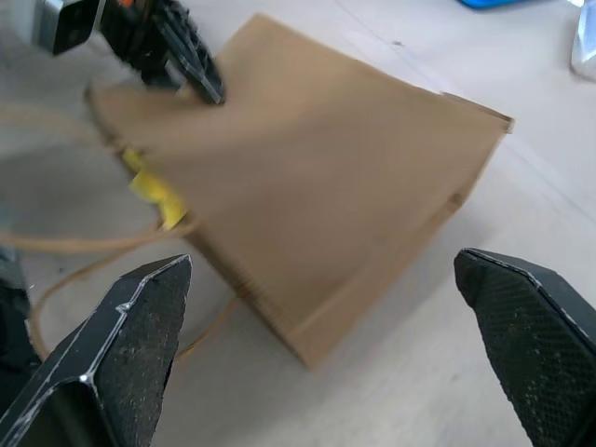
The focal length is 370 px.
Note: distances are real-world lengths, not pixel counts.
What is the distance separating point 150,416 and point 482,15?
54.2 cm

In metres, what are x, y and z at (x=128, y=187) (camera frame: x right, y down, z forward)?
(-0.108, -0.024, 0.240)

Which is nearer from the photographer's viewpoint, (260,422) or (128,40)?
(260,422)

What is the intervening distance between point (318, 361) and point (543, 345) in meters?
0.129

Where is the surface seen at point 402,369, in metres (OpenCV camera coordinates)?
(0.055, 0.073, 0.186)

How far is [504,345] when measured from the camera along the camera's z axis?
0.081m

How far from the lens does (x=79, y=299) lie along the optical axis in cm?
19.6

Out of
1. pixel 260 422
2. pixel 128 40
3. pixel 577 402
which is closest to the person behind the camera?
pixel 577 402

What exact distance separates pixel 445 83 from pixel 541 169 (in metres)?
0.125

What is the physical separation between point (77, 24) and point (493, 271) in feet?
0.872

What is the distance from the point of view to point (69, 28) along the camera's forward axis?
8.73 inches

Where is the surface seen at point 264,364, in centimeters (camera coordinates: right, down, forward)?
(-1.4, 6.8, 17.9)

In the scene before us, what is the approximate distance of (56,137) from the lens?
0.835 ft

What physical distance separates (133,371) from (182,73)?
221 millimetres

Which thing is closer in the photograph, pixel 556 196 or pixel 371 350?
pixel 371 350

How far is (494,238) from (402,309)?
0.089m

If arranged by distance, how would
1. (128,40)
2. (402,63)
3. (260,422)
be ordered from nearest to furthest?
1. (260,422)
2. (128,40)
3. (402,63)

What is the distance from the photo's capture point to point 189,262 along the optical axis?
0.324 feet

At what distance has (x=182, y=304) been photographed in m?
0.095

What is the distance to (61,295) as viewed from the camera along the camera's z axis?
0.196 metres

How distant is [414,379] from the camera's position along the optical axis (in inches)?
7.22

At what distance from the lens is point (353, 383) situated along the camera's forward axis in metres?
0.180

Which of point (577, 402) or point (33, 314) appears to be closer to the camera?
point (577, 402)
